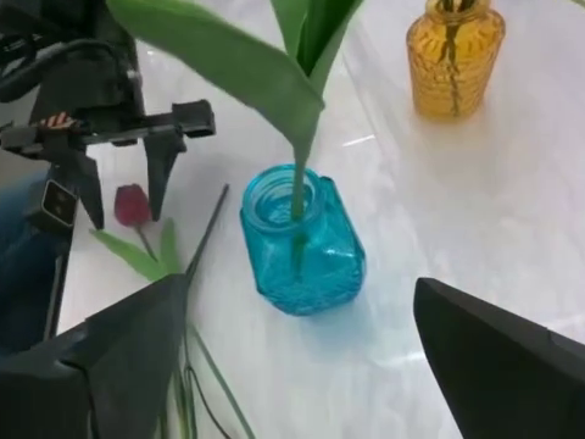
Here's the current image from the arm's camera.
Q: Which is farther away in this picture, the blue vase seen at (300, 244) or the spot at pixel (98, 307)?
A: The spot at pixel (98, 307).
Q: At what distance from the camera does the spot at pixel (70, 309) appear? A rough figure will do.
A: I'd estimate 0.36 meters.
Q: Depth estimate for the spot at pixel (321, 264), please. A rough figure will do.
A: It's about 0.22 meters away.
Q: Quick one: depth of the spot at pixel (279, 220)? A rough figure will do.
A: Roughly 0.22 meters from the viewpoint.
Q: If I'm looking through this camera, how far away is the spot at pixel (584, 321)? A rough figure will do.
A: Around 0.26 meters.
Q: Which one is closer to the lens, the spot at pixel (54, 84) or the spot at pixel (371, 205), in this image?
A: It looks like the spot at pixel (54, 84) is nearer.
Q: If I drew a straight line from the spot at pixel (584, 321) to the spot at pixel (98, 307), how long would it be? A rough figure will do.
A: Estimated: 0.38 meters.
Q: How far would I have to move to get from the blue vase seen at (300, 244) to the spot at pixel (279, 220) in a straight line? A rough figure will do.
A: It comes to 0.02 meters.
